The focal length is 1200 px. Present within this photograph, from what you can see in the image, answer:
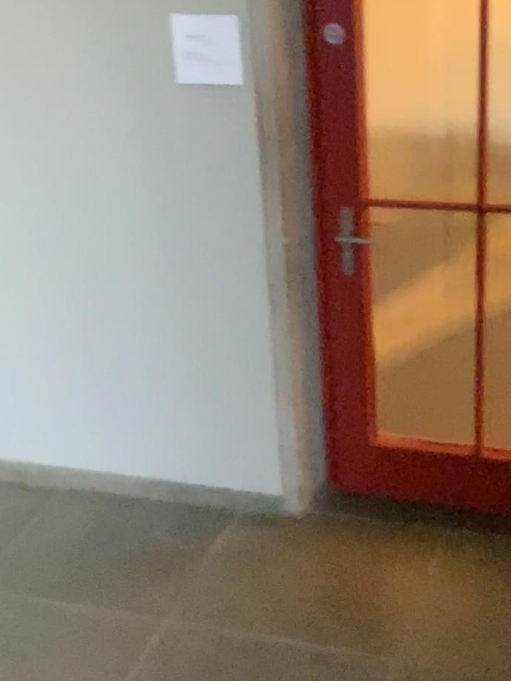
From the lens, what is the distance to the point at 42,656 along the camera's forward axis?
141 inches

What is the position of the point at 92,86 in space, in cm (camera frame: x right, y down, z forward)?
(-51, -80, 378)

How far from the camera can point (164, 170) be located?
12.5 ft

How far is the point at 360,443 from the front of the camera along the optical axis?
415cm

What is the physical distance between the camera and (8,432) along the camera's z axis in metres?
4.50

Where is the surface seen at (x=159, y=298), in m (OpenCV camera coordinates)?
(-0.32, -0.14, 4.02)

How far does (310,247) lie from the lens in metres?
3.90

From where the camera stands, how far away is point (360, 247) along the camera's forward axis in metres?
3.86

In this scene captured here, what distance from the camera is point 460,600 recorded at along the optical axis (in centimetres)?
367

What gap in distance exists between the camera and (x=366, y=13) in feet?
11.5

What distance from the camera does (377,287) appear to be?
390 cm

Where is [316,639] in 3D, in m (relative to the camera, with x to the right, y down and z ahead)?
(0.18, 0.88, 3.55)
